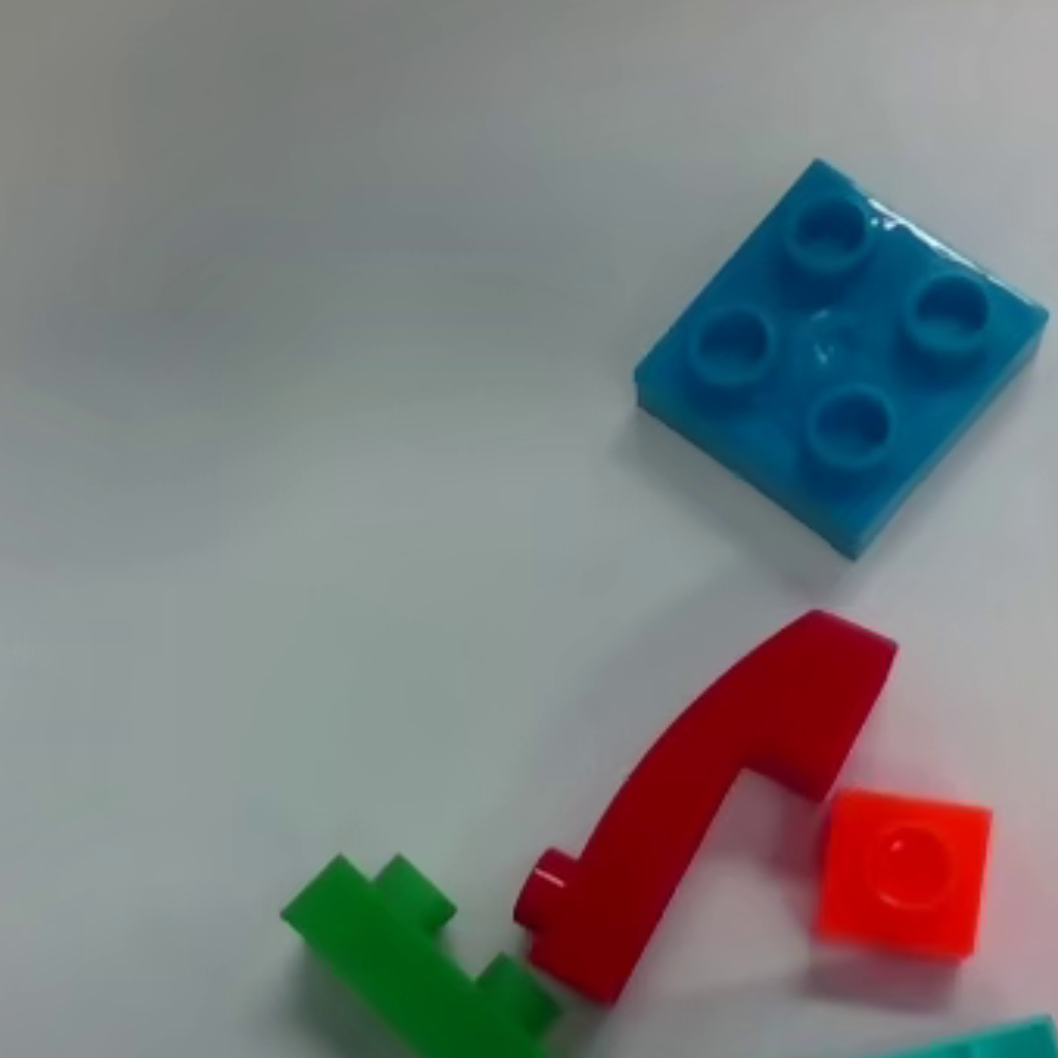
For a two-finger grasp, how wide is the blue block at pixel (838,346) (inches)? 1.3 in
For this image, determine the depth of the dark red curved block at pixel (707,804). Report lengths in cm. 19.9 cm
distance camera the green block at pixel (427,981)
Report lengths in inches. 7.8 in
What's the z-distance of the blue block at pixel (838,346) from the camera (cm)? 20.7 cm
